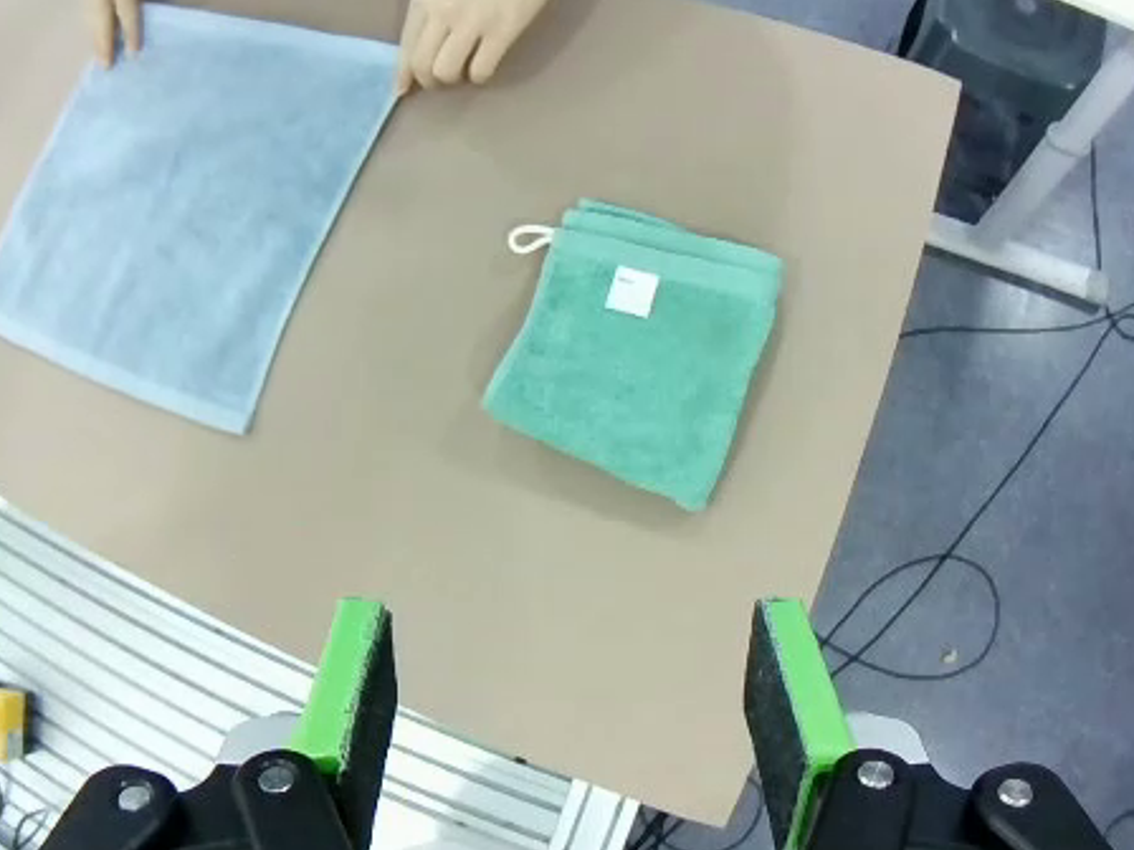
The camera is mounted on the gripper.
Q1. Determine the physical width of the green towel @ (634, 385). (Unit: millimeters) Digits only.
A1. 160

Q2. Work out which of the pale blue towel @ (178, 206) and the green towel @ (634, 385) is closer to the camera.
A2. green towel

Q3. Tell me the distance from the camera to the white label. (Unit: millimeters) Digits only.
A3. 646

